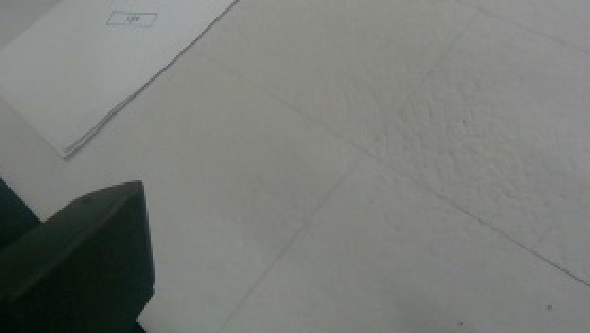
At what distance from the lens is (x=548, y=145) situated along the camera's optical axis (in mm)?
173

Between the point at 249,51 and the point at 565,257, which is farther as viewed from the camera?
the point at 249,51

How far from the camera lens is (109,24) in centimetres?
26.8

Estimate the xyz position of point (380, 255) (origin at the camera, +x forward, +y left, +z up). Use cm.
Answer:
(17.0, -3.2, -3.3)

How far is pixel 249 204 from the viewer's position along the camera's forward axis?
19.3cm

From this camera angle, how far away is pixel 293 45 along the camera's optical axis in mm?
228

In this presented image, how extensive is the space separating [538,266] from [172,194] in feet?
0.486

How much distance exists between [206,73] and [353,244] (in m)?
0.116

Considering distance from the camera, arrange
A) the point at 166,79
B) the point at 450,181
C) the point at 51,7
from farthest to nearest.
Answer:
1. the point at 51,7
2. the point at 166,79
3. the point at 450,181

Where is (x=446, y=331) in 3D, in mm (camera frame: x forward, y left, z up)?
(152, -52, -56)

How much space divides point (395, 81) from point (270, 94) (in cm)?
5.8

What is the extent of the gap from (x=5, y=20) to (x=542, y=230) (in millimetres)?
316

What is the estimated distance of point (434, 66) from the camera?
203 mm

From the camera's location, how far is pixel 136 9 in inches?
10.59

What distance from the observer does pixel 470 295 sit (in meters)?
0.156

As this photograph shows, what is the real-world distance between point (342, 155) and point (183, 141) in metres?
0.075

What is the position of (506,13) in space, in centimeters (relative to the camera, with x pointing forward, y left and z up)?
(20.7, -9.9, 7.1)

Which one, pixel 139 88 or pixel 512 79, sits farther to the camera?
pixel 139 88

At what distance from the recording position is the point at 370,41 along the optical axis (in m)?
0.219

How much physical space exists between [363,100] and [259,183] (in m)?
0.058

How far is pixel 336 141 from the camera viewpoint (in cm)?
19.7

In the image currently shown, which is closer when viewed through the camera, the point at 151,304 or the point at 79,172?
the point at 151,304

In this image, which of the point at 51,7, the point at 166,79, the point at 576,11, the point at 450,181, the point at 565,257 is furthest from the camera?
the point at 51,7
